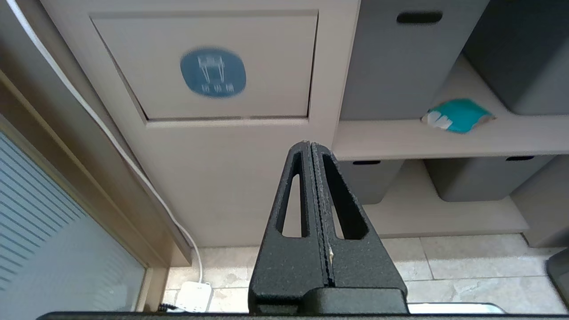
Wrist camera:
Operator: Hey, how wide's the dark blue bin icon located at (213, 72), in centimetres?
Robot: 10.0 cm
